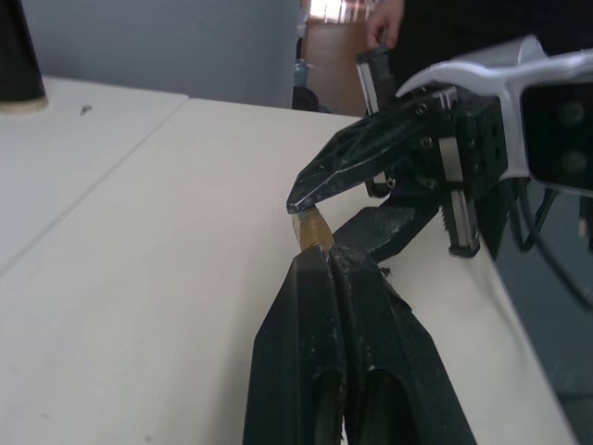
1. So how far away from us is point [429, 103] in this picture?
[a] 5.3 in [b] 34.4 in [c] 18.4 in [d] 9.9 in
[a]
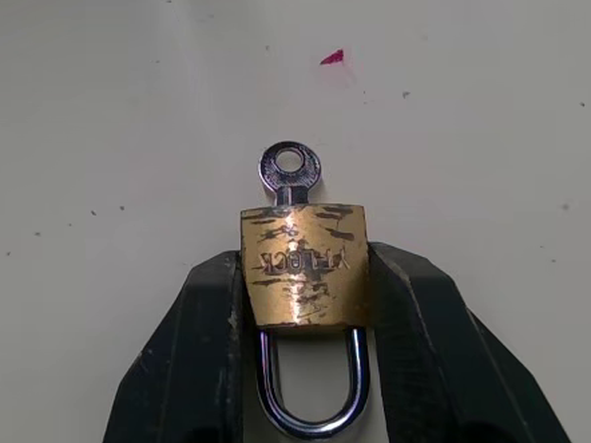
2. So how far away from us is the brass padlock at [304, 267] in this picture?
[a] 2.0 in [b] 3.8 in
[b]
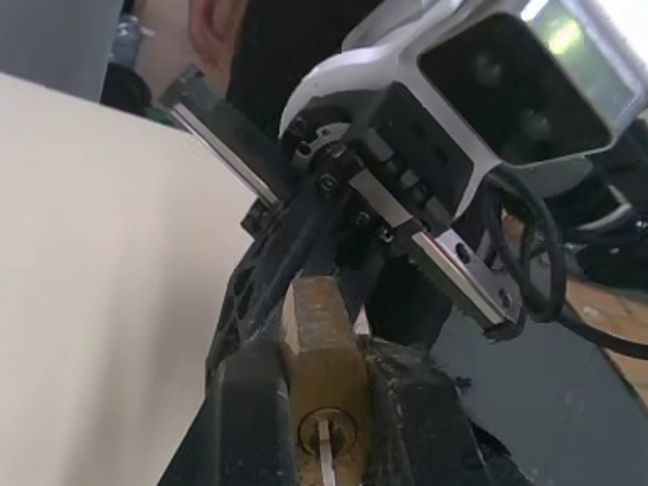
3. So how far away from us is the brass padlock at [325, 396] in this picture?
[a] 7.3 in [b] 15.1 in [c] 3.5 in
[c]
